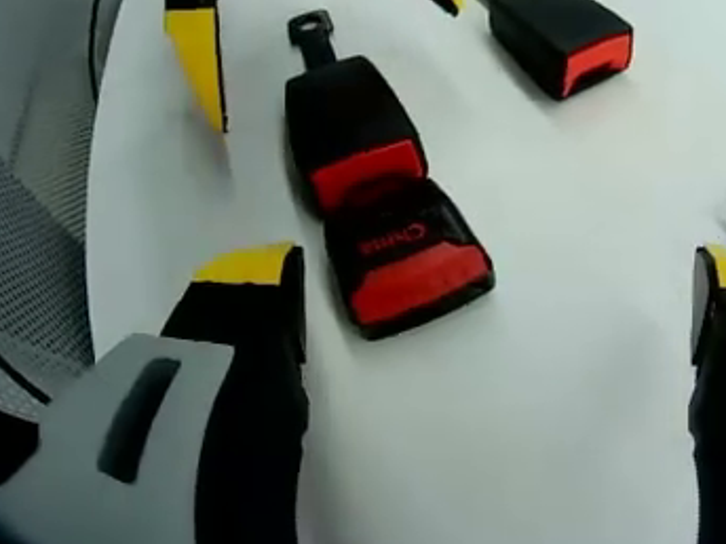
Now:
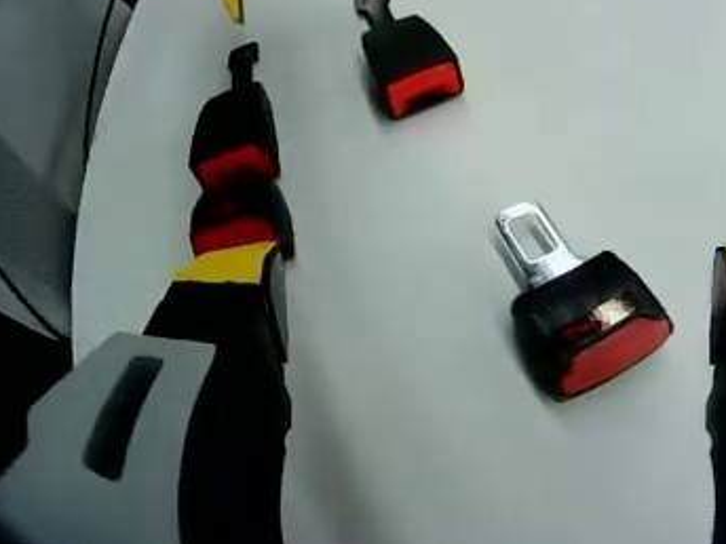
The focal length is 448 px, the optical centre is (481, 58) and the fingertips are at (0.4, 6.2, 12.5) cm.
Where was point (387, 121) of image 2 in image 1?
[549, 100]
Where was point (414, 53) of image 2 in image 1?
[586, 23]
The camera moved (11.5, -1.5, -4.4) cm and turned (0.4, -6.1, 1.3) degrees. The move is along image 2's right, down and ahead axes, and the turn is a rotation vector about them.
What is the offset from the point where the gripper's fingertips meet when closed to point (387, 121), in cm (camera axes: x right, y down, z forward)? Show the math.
In image 1: (549, 100)
Lens distortion: small
Corrected for the turn = (549, 100) rotated by (-0.4, 6.1, -1.3) degrees = (600, 102)
Disparity in x = 600 - 387 = 213 px
Pixels from centre = 600 - 481 = 119 px
Depth = (focal length * move right - pixels from centre * move ahead) / disparity = (448 * 11.5 - 119 * (-4.4)) / 213 = (5152 - (-523.6)) / 213 = 5675.6 / 213 = 26.6 cm
Right of the camera = (x - centre x) * depth / focal length = (387 - 481) * 26.6 / 448 = -5.6 cm
Down from the camera = (y - centre y) * depth / focal length = (121 - 58) * 26.6 / 448 = 3.7 cm
From the fingertips = (right, down, depth) - fingertips = (-5.6, 3.7, 26.6) - (0.4, 6.2, 12.5) = (-6.0, -2.5, 14.1) cm
Between the fingers? no
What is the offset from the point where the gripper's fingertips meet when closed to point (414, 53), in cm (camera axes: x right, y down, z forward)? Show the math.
In image 1: (586, 23)
Lens distortion: small
Corrected for the turn = (586, 23) rotated by (-0.4, 6.1, -1.3) degrees = (637, 22)
Disparity in x = 637 - 414 = 223 px
Pixels from centre = 637 - 481 = 156 px
Depth = (focal length * move right - pixels from centre * move ahead) / disparity = (448 * 11.5 - 156 * (-4.4)) / 223 = (5152 - (-686.4)) / 223 = 5838.4 / 223 = 26.2 cm
Right of the camera = (x - centre x) * depth / focal length = (414 - 481) * 26.2 / 448 = -3.9 cm
Down from the camera = (y - centre y) * depth / focal length = (53 - 58) * 26.2 / 448 = -0.3 cm
From the fingertips = (right, down, depth) - fingertips = (-3.9, -0.3, 26.2) - (0.4, 6.2, 12.5) = (-4.3, -6.5, 13.7) cm
Between the fingers? no
